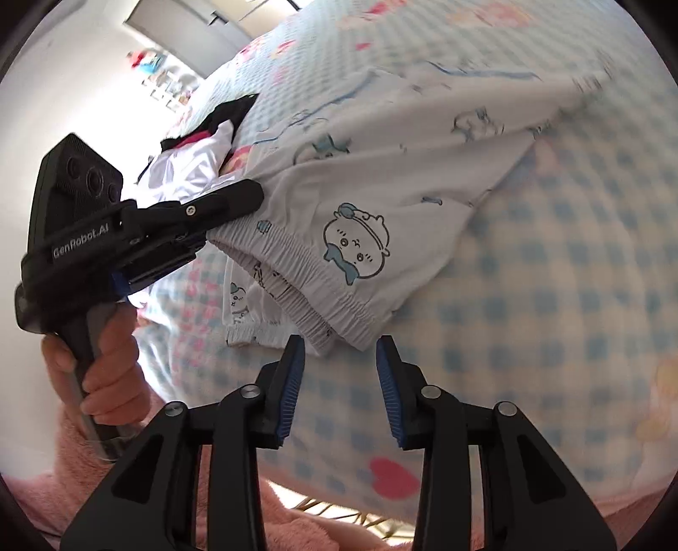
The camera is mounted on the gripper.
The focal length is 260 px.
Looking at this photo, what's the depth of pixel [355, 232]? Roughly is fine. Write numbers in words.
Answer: thirteen centimetres
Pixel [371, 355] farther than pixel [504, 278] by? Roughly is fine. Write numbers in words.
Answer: three centimetres
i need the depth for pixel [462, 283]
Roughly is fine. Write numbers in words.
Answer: fourteen centimetres
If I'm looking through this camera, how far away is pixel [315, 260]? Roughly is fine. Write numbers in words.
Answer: thirteen centimetres
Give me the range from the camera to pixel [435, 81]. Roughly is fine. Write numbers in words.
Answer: twenty-one centimetres
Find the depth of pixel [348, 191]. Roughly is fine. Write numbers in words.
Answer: fourteen centimetres
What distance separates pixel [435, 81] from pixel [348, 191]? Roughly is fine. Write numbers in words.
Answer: twenty-one centimetres
